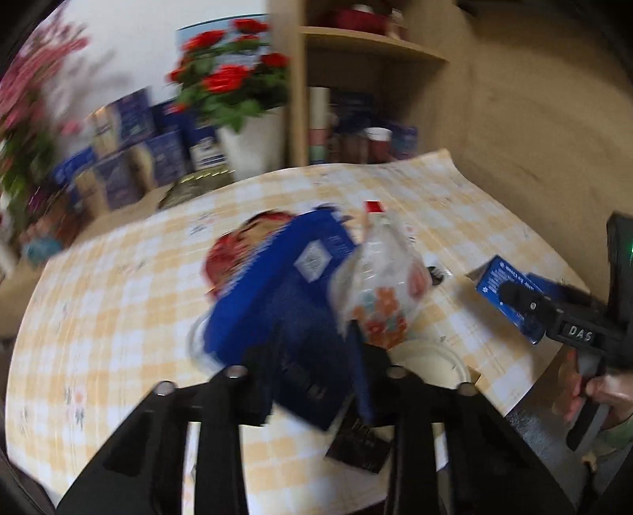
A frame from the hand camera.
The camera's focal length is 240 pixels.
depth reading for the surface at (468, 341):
23.7 cm
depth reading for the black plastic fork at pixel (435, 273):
31.2 cm
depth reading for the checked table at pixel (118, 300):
28.1 cm
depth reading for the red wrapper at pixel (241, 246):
22.1 cm
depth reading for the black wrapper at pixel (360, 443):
15.8 cm
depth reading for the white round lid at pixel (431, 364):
18.7 cm
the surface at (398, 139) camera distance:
67.7 cm
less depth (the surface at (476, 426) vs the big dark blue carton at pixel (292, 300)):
The surface at (476, 426)
